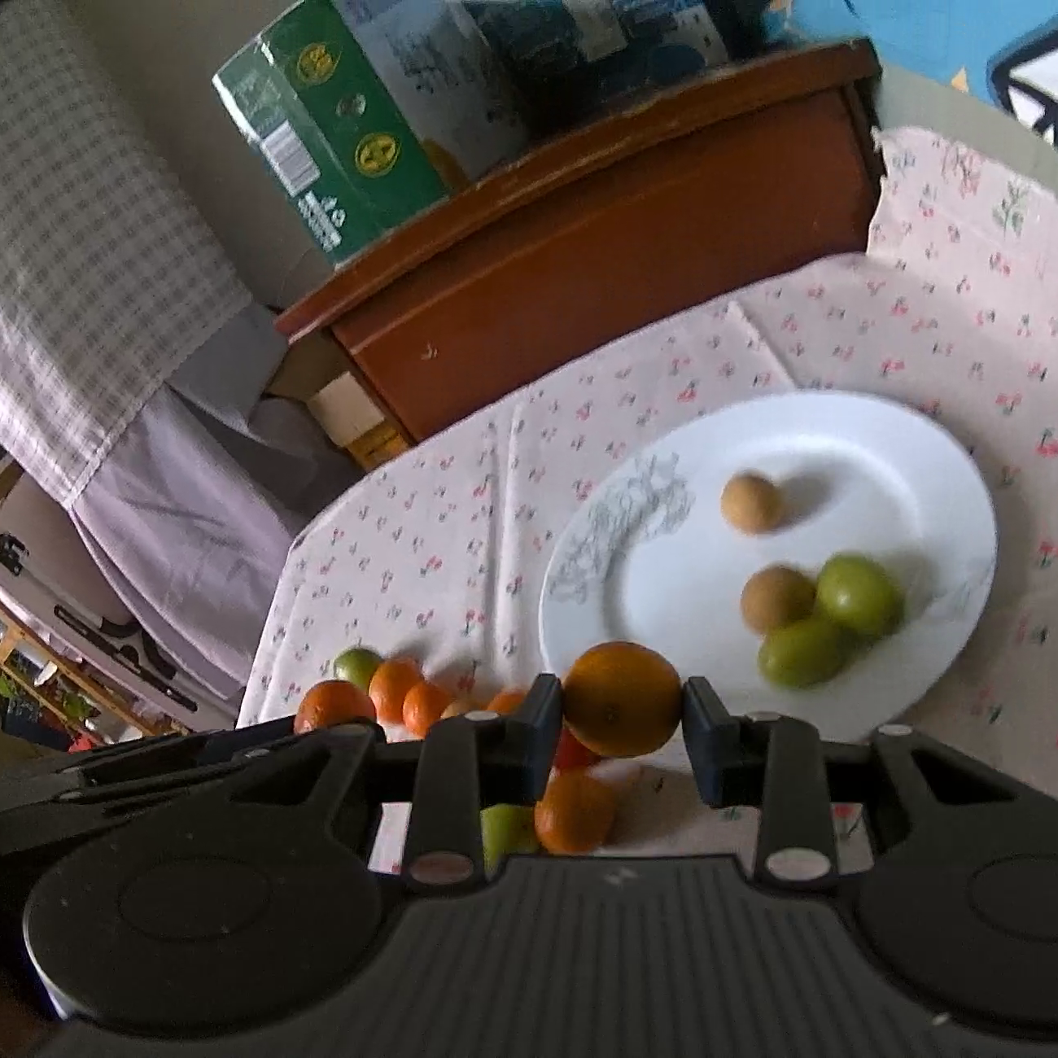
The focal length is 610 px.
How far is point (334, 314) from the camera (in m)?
0.40
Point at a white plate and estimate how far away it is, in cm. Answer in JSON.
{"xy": [647, 563], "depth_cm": 28.3}
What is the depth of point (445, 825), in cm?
6.4
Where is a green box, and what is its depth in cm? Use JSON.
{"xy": [303, 93], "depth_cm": 27.8}
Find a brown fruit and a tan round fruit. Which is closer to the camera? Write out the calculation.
Brown fruit: at (619, 692), depth ≈ 13.7 cm
Tan round fruit: at (778, 596), depth ≈ 21.1 cm
Compare the depths: 13.7 < 21.1
Closer to the camera: brown fruit
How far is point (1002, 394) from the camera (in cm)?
25.5
